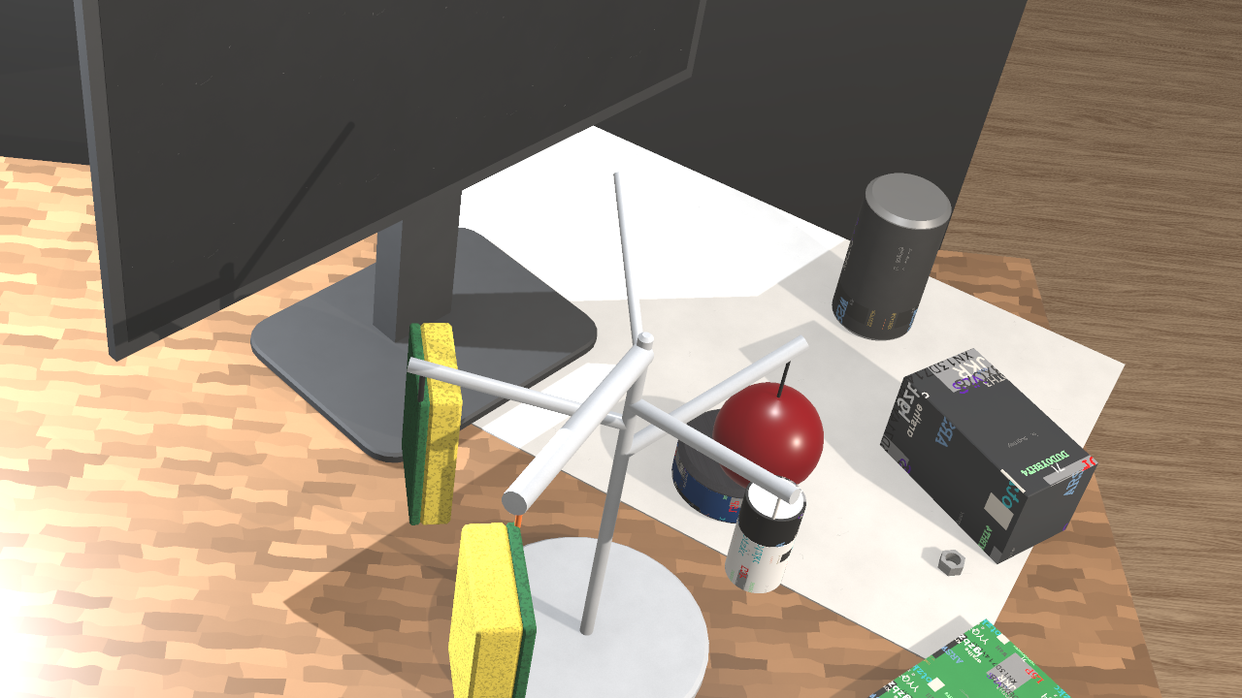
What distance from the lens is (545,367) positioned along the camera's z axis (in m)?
1.217

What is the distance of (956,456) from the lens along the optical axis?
3.775ft

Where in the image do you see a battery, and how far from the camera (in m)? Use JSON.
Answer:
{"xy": [763, 539], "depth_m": 0.874}

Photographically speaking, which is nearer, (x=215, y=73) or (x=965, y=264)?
(x=215, y=73)

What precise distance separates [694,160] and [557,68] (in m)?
0.494

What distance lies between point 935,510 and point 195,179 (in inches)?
22.23

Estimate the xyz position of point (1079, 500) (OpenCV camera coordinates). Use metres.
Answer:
(0.322, 0.107, 1.162)

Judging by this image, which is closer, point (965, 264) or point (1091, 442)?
point (965, 264)

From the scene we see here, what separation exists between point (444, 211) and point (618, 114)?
1.516 feet

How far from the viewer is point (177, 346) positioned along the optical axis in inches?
47.11

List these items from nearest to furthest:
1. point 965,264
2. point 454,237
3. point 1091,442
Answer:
point 454,237 → point 965,264 → point 1091,442

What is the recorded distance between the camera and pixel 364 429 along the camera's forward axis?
3.763 feet

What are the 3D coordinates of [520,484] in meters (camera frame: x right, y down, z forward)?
(-0.046, 0.063, 0.764)

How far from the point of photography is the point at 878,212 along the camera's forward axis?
123.0cm

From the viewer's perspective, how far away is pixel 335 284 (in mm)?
1251

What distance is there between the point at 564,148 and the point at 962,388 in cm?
44.0

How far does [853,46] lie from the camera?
154.4cm

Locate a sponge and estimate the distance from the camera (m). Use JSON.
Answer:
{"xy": [491, 615], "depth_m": 0.743}

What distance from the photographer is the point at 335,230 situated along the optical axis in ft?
3.510
